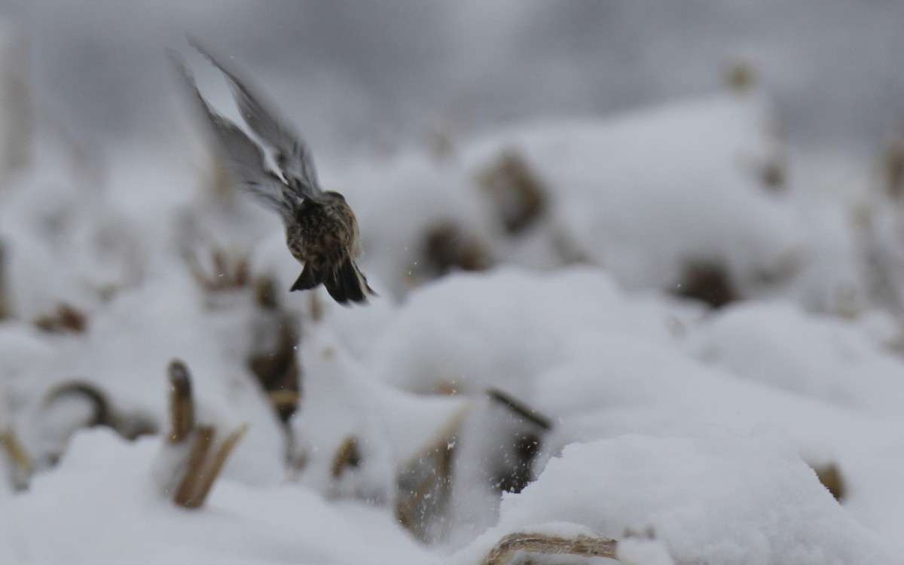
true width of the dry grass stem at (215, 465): 10 mm.
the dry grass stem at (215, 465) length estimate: 55 mm.
